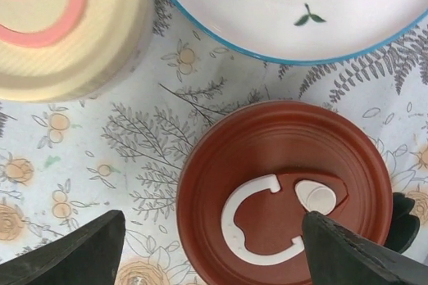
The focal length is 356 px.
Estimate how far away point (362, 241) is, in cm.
10.6
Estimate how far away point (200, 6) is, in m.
0.213
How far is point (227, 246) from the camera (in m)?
0.188
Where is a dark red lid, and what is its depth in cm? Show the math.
Position in the image: (284, 205)
Opposite edges: (198, 274), (360, 130)
Apparent size = sqrt((360 - 198)^2 + (274 - 130)^2) = 217 px
Physical size ≈ 11.2 cm
Depth = focal length * physical size / apparent size = 356 * 11.2 / 217 = 18.4 cm
